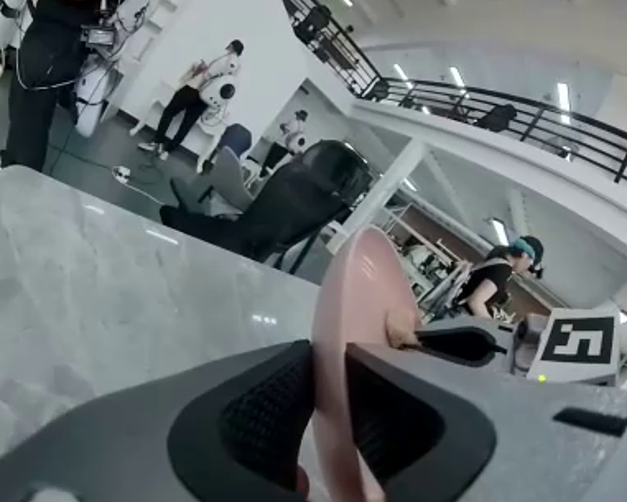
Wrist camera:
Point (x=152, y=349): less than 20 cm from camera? No
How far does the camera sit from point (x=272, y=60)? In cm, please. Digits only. 276.8
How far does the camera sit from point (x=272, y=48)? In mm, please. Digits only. 2661
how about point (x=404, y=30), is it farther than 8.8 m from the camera No
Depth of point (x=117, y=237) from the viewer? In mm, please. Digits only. 395
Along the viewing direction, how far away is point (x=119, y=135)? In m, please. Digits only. 2.181
